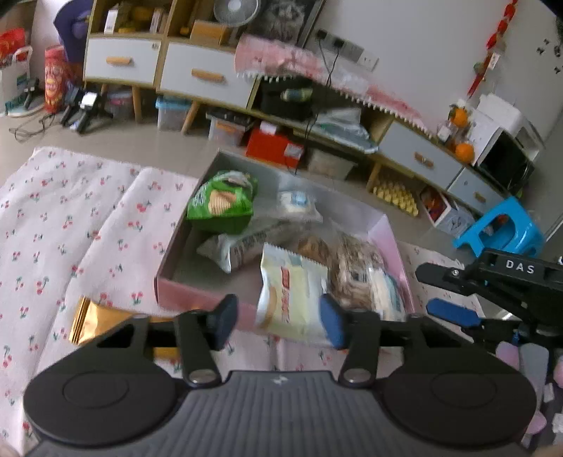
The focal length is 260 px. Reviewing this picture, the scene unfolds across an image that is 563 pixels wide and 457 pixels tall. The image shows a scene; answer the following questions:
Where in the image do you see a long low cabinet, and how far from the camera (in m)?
(197, 73), 0.781 m

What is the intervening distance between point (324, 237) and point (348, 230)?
82 mm

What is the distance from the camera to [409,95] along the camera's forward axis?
1052 mm

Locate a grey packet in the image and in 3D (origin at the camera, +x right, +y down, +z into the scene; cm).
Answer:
[239, 249], at (-3.6, 1.0, 23.7)

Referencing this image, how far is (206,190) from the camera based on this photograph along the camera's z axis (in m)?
0.23

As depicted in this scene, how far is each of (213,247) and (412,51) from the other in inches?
51.62

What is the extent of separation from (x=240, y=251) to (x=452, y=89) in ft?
4.73

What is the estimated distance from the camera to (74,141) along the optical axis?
75.3cm

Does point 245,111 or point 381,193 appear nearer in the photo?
point 245,111

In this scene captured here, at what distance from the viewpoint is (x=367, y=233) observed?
379mm

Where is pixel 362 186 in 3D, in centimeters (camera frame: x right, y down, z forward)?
(40.3, -25.5, 121.4)

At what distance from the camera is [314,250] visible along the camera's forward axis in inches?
10.55

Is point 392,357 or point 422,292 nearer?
point 392,357

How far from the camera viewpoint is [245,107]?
904 mm

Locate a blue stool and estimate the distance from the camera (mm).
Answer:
[499, 229], 1180 mm

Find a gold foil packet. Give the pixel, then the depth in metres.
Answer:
(92,320), 0.162 metres

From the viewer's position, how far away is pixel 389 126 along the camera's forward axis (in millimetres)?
923

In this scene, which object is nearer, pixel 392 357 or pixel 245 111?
pixel 392 357

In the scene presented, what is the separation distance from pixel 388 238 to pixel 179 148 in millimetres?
886

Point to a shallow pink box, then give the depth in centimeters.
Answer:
(197, 295), 17.9 centimeters

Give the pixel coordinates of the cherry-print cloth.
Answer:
[70, 218]

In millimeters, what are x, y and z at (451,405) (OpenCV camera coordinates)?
(40, 38, 41)

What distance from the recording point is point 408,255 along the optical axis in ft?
1.29
